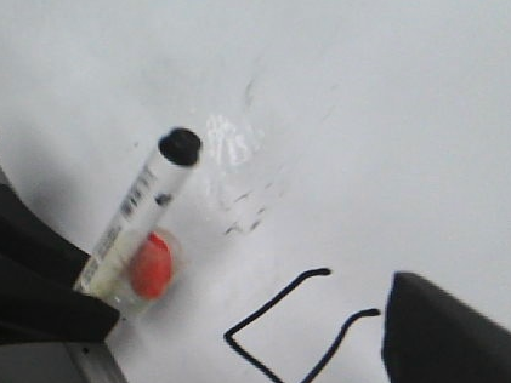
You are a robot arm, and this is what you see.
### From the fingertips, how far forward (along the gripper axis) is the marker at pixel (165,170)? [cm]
approx. 9.5 centimeters

